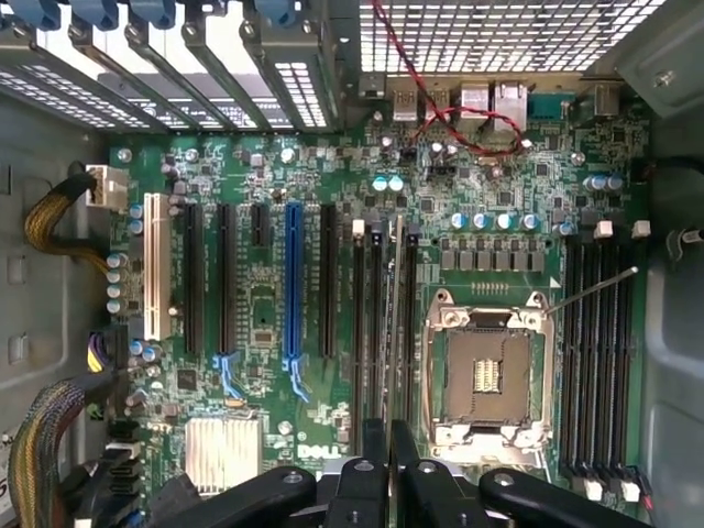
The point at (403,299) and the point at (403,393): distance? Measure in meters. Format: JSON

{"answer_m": 0.056}

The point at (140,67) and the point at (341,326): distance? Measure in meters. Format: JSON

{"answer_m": 0.166}

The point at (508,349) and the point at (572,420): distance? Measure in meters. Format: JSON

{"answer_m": 0.057}

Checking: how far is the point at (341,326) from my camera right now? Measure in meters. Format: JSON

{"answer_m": 0.262}

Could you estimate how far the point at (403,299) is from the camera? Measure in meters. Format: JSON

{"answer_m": 0.258}

